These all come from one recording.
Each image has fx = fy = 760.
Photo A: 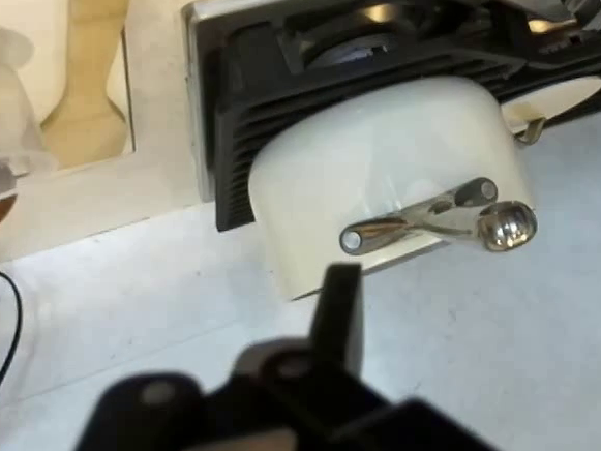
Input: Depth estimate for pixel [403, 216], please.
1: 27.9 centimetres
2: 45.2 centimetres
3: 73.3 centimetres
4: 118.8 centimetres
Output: 2
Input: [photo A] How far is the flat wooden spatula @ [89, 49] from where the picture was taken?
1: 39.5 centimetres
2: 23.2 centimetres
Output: 1
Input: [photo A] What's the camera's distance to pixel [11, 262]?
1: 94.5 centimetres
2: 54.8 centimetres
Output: 1
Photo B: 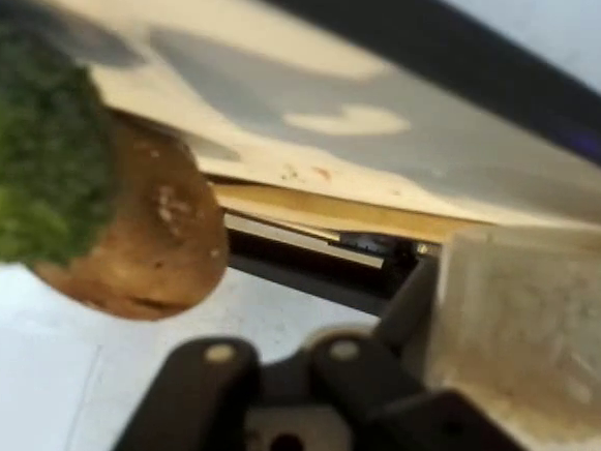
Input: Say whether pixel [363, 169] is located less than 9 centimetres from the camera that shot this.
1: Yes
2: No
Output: 2
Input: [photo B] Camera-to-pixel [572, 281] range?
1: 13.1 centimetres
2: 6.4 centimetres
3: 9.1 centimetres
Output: 1
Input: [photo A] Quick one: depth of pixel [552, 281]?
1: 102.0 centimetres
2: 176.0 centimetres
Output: 1
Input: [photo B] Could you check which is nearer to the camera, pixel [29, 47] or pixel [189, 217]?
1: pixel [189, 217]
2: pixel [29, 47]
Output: 2
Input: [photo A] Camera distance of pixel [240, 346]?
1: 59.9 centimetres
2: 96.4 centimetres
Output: 2
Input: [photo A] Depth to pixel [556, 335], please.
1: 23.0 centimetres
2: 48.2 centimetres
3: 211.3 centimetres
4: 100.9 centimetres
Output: 4
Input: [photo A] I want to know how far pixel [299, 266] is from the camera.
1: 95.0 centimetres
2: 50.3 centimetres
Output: 2
